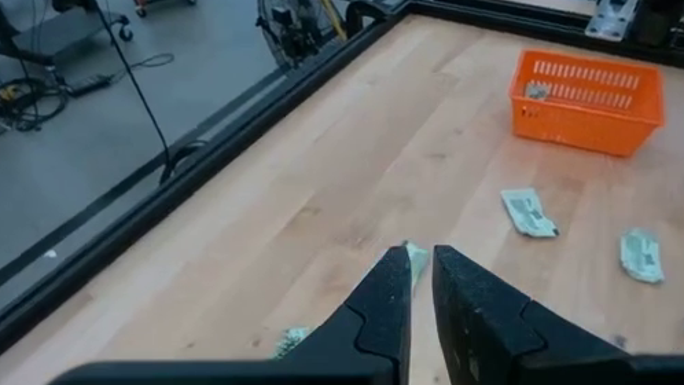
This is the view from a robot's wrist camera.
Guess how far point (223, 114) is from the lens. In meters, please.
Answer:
2.102 meters.
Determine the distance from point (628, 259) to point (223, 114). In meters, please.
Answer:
1.957 meters.
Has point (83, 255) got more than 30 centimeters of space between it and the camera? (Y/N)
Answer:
Y.
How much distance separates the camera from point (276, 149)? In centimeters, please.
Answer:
51.2 centimeters.
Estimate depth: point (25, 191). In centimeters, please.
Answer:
183.3 centimeters.
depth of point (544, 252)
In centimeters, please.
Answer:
37.9 centimeters.
